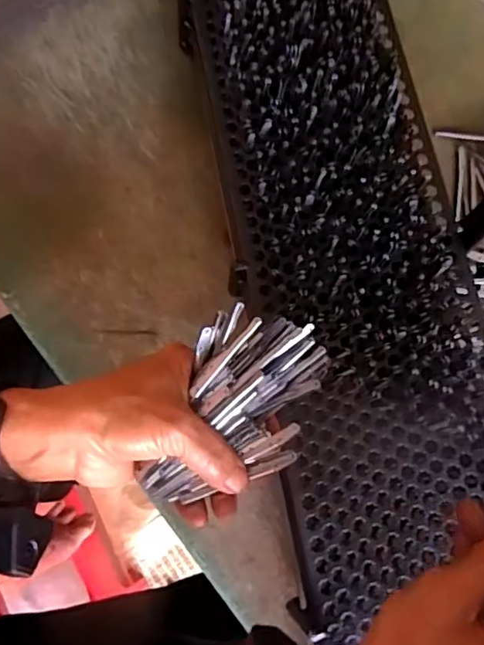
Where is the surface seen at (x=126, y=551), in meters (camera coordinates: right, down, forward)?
(-0.180, 0.355, 0.909)

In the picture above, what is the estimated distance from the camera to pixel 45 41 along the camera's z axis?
479 mm

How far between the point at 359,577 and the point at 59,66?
0.443 meters

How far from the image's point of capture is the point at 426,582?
0.841 ft

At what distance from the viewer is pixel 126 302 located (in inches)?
17.31

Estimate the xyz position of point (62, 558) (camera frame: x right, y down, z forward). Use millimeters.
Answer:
(-231, 302, 752)

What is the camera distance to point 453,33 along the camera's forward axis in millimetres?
517

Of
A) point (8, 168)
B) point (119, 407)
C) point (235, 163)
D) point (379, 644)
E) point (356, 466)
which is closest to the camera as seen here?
point (379, 644)

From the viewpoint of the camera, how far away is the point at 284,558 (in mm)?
404

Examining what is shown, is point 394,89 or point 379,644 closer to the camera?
point 379,644

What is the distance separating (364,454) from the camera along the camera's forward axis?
35.7 cm

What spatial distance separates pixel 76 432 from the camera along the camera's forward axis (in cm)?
28.3

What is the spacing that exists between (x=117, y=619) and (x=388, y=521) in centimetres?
25.3

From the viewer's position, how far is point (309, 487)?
0.350 m

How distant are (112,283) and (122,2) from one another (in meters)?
0.259

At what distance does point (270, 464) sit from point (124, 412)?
0.290ft

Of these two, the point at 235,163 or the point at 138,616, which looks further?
the point at 138,616

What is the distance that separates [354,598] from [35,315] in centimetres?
28.6

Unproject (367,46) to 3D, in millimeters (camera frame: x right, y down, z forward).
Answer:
(87, -193, 407)

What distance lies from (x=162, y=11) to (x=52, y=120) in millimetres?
142

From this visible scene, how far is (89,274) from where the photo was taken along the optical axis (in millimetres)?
442

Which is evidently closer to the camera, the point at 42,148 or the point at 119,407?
the point at 119,407

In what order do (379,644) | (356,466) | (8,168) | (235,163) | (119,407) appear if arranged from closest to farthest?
1. (379,644)
2. (119,407)
3. (356,466)
4. (235,163)
5. (8,168)
